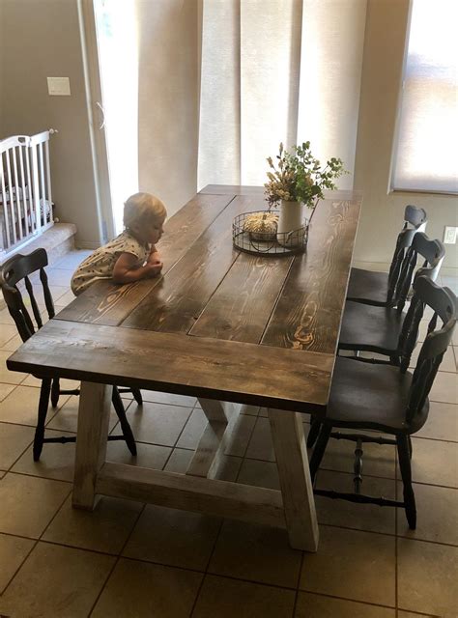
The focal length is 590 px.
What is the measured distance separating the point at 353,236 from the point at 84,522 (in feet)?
5.30

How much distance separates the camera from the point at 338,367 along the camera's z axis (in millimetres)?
2230

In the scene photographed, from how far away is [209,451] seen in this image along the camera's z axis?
2.24m

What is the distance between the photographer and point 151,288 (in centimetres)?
211

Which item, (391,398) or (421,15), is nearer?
(391,398)

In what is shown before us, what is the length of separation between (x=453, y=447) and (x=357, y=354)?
735 millimetres

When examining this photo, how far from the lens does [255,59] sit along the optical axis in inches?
149

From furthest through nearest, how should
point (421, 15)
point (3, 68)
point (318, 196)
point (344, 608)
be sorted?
point (3, 68) > point (421, 15) > point (318, 196) > point (344, 608)

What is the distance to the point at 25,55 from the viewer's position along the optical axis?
4195 mm

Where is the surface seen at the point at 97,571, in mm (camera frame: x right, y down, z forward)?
(-423, 841, 1896)

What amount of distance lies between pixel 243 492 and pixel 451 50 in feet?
9.94

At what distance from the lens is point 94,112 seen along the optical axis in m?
4.34

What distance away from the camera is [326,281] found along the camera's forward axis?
2.18 meters

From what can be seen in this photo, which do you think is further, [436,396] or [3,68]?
[3,68]

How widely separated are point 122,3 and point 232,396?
344 cm

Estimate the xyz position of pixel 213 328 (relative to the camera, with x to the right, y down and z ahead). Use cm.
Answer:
(-5, 6, 182)

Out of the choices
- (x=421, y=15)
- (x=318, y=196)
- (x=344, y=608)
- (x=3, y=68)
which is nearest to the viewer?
(x=344, y=608)

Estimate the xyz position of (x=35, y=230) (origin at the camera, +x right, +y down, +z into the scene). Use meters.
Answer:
(-1.38, -0.56, 4.21)

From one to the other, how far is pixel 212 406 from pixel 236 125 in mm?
2308

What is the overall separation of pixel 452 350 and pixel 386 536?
1.51 m

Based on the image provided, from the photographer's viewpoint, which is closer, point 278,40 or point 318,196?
point 318,196

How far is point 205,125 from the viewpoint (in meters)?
4.04

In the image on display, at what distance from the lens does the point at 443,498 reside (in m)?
2.19
